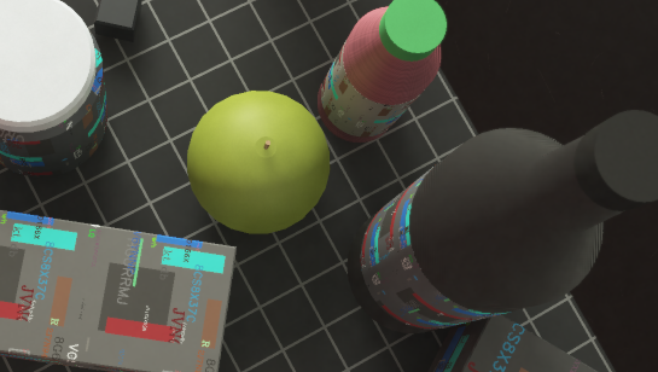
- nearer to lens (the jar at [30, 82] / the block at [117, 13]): the jar
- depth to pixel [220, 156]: 56cm
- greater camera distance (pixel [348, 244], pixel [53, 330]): pixel [348, 244]
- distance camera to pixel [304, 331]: 62cm
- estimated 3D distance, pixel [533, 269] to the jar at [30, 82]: 25cm
